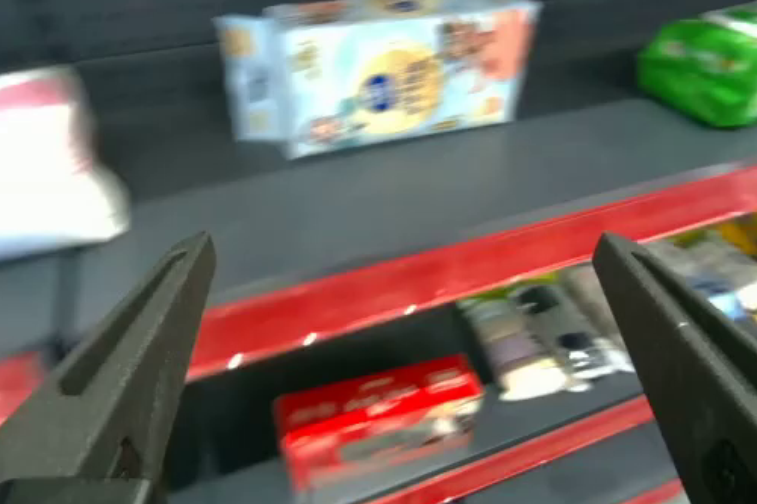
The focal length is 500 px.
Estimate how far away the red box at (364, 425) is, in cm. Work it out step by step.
Real size ≈ 24.5 cm
Edge pixels: (282, 445), (480, 398)
Size in the image = √((480 - 282)² + (445 - 398)²) = 204 px
Depth = focal length × real size / size in the image = 500 × 24.5 / 204 = 60.0 cm
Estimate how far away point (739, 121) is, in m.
0.455
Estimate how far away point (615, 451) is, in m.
1.092
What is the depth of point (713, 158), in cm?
42.6
